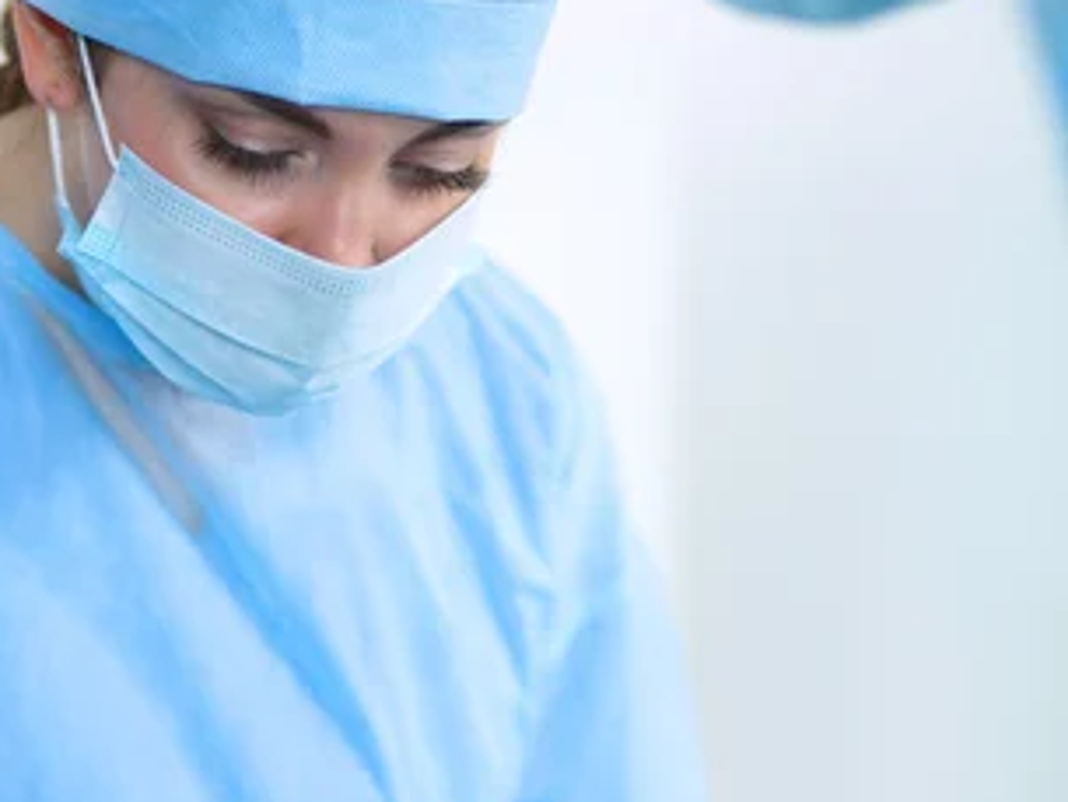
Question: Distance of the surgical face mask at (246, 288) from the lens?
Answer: ~1.34 m

